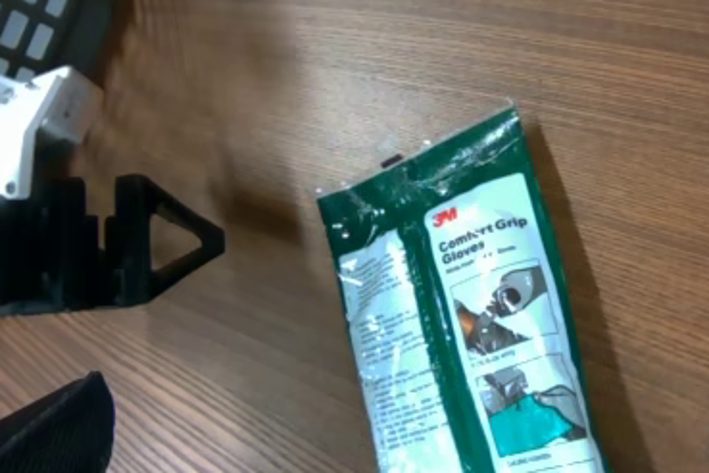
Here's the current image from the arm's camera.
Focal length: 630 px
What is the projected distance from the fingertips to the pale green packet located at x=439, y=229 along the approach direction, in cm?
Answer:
23.0 cm.
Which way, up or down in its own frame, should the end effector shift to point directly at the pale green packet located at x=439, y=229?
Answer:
Down.
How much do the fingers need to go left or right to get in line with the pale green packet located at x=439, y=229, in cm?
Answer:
Right: 1.3 cm.
